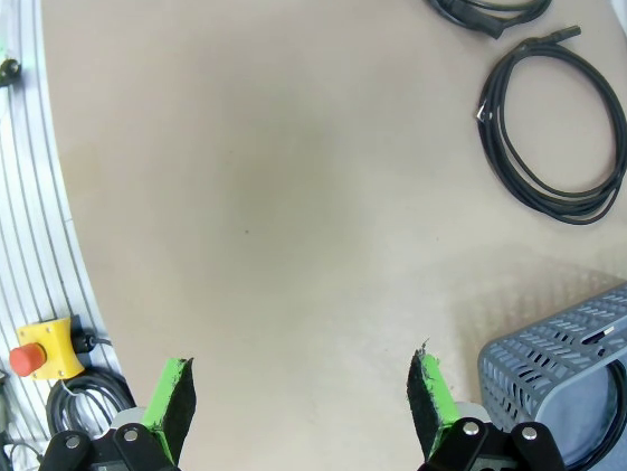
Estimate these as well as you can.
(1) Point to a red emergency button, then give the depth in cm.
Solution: (38, 357), 39.6 cm
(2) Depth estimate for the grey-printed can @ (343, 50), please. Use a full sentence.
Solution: There isn't a grey-printed can in this view.
